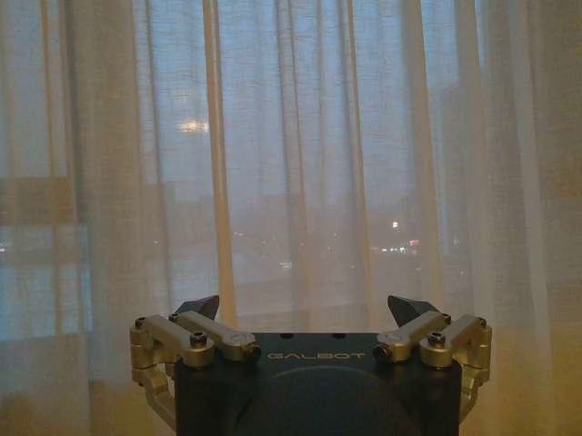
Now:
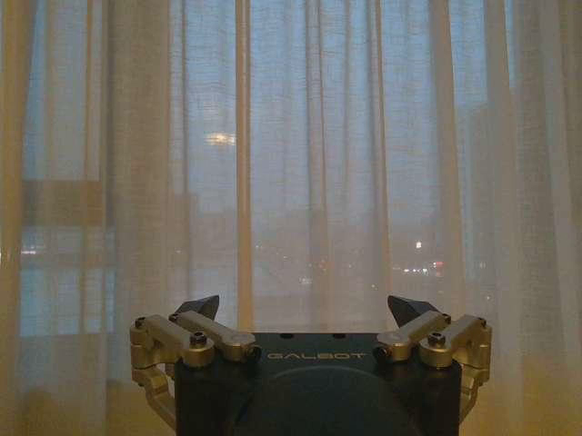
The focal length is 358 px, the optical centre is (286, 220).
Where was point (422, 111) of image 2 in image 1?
[395, 94]
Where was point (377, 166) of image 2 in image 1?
[353, 151]
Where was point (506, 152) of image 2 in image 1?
[478, 133]
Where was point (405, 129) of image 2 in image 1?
[379, 113]
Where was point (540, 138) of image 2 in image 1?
[509, 118]
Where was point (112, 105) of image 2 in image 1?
[76, 96]
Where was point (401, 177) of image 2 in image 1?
[377, 161]
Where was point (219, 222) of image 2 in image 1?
[196, 214]
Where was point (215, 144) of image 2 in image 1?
[188, 135]
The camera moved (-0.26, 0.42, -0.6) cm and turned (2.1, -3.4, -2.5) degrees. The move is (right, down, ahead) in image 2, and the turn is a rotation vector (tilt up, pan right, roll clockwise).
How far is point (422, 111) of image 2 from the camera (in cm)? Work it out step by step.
Match in image 1: (395, 94)
Lens distortion: small
Without the rotation = (395, 94) rotated by (-2.1, 3.4, 2.5) degrees = (422, 112)
Disparity in y = 112 − 111 = 1 px, too small to triangulate
Estimated depth ≈ 140.5 cm
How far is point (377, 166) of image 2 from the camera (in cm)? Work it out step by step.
Match in image 1: (353, 151)
Lens distortion: small
Without the rotation = (353, 151) rotated by (-2.1, 3.4, 2.5) degrees = (377, 167)
Disparity in y = 167 − 166 = 1 px, too small to triangulate
Estimated depth ≈ 137.4 cm
